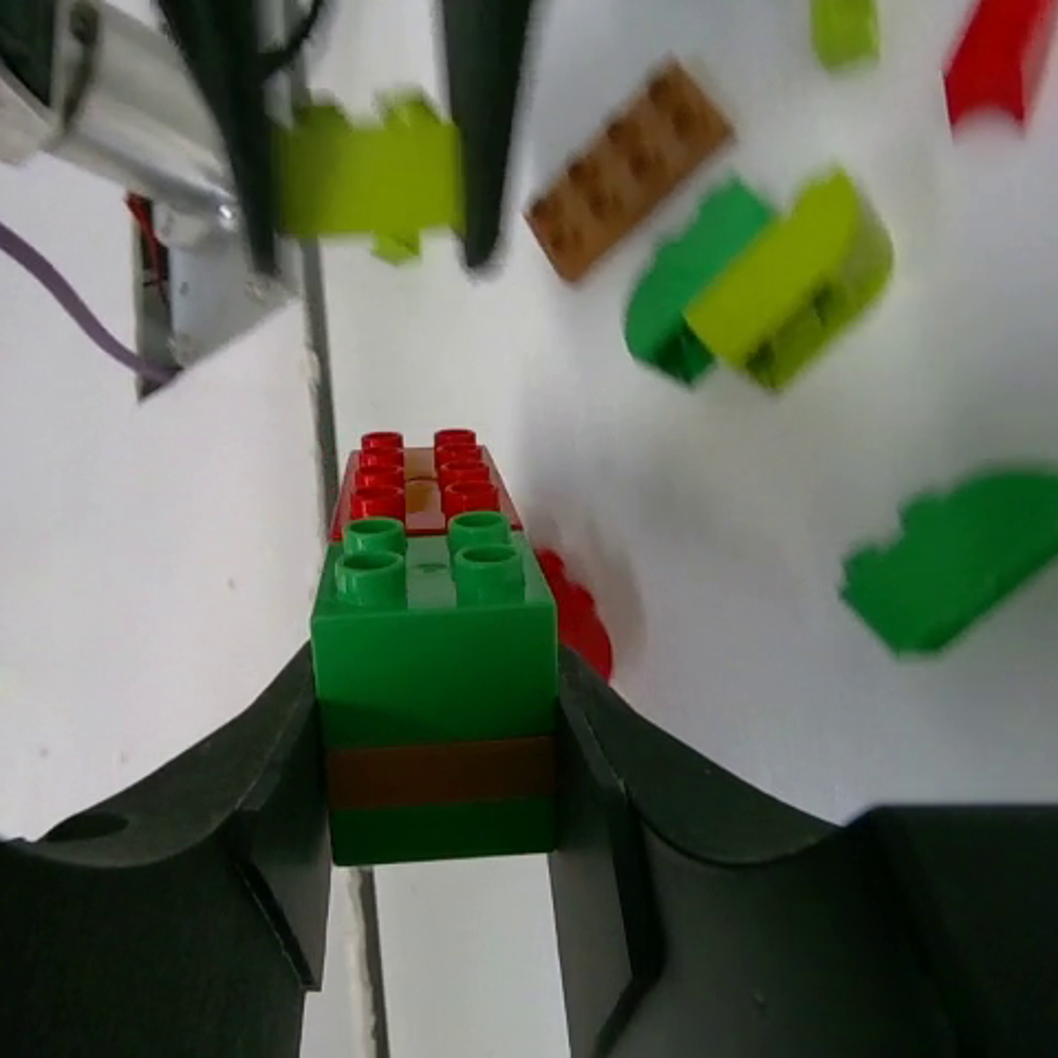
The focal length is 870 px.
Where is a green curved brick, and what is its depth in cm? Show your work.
Pixel: (973, 541)
Edges: (930, 495), (1009, 593)
Size in the image = √((1009 - 930)² + (593 - 495)²) = 126 px
Actual size ≈ 2.4 cm
Distance from the camera = focal length · actual size / size in the image = 870 · 2.4 / 126 = 16.6 cm
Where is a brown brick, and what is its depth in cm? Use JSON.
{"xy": [668, 126], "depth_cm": 24.6}
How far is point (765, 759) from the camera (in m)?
0.220
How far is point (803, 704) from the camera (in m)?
0.216
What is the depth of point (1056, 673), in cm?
18.2
